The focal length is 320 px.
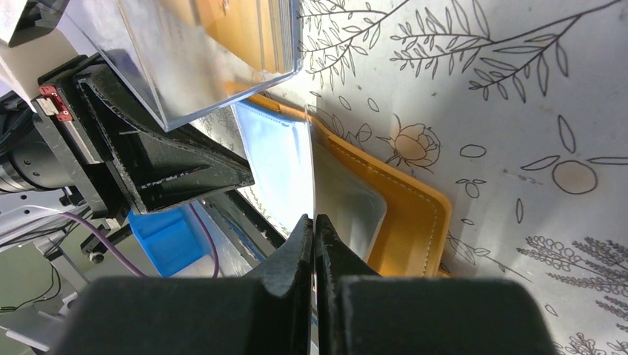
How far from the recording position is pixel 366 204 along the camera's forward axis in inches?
5.61

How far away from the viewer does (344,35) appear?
11.3 centimetres

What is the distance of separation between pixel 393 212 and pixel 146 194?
0.566 feet

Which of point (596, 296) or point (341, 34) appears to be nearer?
point (596, 296)

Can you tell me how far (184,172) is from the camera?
22.4 cm

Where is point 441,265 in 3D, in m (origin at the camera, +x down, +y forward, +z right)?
(0.035, 0.131, 0.051)

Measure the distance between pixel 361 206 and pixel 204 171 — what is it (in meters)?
0.132

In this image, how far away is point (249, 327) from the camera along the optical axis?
0.104ft

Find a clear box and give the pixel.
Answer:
(192, 74)

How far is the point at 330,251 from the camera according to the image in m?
0.098

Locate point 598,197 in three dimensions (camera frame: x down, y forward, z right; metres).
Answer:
(0.004, 0.075, 0.067)

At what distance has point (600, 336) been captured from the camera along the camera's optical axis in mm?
92

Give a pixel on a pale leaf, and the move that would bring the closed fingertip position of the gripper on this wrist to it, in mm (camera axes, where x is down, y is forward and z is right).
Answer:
(312, 177), offset (-20, 22, -2)

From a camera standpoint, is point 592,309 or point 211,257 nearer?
point 592,309

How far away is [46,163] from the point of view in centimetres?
19.6

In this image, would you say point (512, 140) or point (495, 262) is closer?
point (512, 140)

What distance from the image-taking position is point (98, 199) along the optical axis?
0.659 feet

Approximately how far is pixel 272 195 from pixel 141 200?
8.9cm

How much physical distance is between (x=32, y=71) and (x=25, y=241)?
77.0 cm
